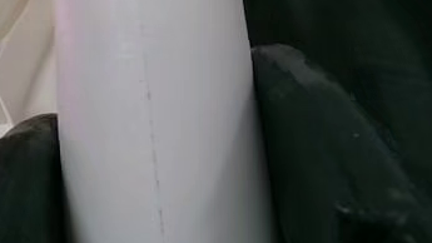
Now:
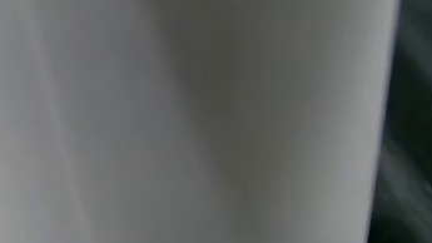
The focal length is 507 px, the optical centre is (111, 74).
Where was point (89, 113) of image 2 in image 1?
out of view
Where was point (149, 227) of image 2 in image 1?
out of view
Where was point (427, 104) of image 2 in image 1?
out of view
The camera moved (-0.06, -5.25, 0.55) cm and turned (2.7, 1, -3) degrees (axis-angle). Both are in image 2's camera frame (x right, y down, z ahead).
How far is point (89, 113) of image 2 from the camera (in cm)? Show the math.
Match in image 1: out of view, so can't triangulate
Depth ≈ 5.1 cm
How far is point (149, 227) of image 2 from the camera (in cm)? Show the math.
Match in image 1: out of view, so can't triangulate
Depth ≈ 5.6 cm
